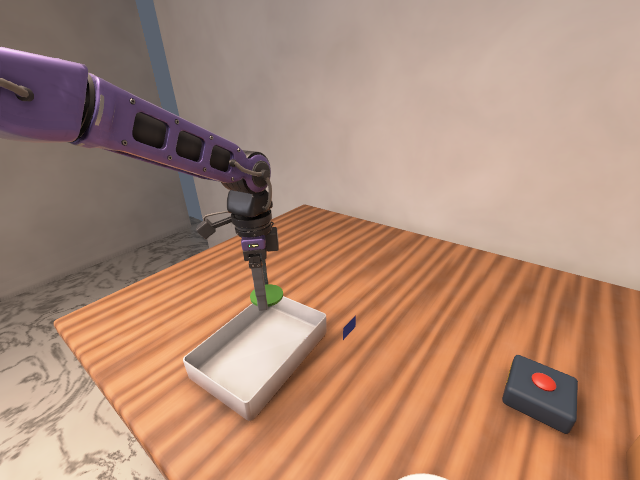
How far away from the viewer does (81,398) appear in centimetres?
139.1

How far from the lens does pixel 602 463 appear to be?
18.39 inches

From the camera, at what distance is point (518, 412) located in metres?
0.541

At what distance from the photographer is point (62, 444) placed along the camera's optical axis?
3.980ft

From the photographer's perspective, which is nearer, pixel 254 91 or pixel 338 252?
pixel 338 252

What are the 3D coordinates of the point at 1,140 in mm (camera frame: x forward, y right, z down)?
(1856, -1939, -606)

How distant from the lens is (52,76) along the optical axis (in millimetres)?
248

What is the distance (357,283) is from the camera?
89.7 centimetres

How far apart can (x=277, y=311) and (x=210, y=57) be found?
5.241 feet

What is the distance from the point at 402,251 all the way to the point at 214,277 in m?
0.627

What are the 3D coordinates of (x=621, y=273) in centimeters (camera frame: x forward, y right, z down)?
(95.7, 94.7, 10.5)

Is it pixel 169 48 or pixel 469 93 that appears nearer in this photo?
pixel 469 93

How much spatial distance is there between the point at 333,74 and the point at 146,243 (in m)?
2.268

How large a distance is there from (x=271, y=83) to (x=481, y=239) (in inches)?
47.66

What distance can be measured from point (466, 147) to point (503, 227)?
1.057 ft

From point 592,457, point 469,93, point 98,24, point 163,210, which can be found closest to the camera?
point 592,457

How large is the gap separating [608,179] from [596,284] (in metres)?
0.311

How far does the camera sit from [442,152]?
1.146 meters

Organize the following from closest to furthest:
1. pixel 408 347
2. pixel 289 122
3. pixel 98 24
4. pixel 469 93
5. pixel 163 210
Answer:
pixel 408 347 → pixel 469 93 → pixel 289 122 → pixel 98 24 → pixel 163 210

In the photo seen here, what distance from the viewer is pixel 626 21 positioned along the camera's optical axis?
0.760 metres

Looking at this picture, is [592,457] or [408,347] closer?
[592,457]

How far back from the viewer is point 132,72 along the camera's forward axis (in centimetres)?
229.8

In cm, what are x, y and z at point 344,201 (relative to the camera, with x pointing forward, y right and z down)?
(152.0, 12.2, -19.2)
